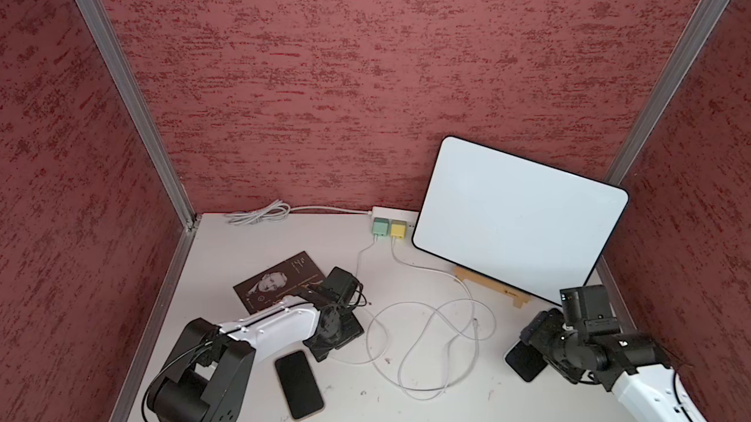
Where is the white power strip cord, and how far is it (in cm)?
(274, 211), 122.0 cm
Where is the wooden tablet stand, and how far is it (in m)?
(520, 298), 1.011 m
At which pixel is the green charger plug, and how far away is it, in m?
(380, 225), 1.182 m
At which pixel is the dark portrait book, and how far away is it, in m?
(299, 272), 1.089 m
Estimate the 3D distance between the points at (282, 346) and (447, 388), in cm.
43.7
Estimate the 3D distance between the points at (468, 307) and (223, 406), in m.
0.700
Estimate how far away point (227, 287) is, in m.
1.061
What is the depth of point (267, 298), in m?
1.031
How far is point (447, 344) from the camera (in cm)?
97.0
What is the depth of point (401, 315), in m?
1.025
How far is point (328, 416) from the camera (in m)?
0.866
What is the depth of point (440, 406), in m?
0.887
